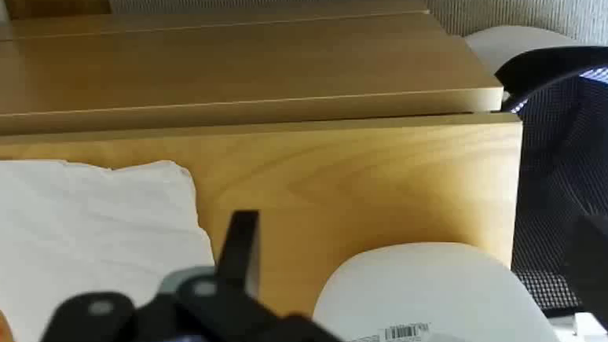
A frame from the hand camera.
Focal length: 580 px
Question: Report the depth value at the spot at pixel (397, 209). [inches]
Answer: 18.4 in.

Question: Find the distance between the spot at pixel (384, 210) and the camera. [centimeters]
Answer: 46.9 cm.

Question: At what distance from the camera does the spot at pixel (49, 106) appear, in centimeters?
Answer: 51.4 cm.

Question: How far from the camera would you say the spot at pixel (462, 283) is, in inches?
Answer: 14.8 in.

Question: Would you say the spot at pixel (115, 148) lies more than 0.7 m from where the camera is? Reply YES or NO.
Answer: NO.

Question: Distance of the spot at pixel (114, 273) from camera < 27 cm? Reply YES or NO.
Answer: NO.

